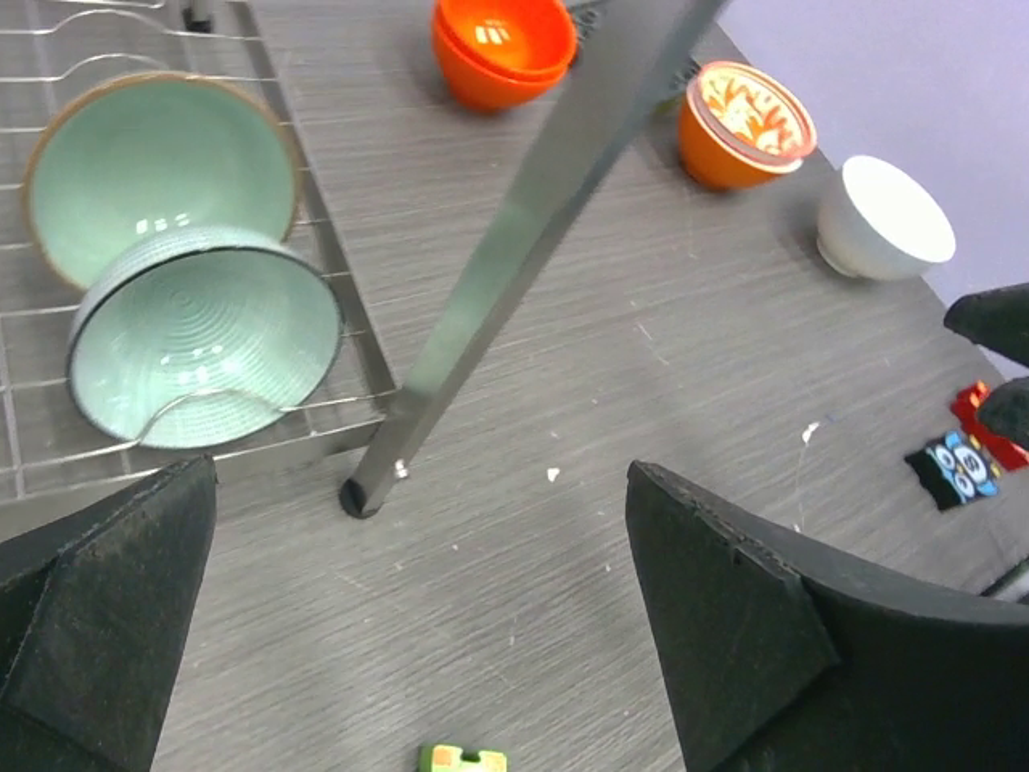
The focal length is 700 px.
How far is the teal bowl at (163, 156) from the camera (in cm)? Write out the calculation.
Real size ≈ 11.3 cm
Edges: (24, 202), (289, 135)
Apparent size = √((289 - 24)² + (202 - 135)²) = 273 px
Distance = focal length × real size / apparent size = 700 × 11.3 / 273 = 29.0 cm
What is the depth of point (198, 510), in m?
0.14
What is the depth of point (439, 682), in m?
0.34
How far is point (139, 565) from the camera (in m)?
0.11
